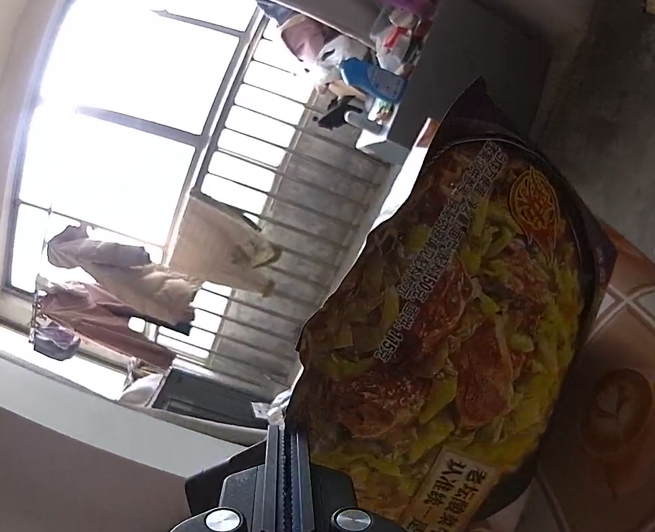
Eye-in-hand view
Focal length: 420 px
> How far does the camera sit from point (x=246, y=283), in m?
2.583
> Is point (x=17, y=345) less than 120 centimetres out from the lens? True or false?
false
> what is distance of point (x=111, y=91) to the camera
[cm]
224.0
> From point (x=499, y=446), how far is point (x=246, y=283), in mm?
2509
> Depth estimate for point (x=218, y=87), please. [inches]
89.6
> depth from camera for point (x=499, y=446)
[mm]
142
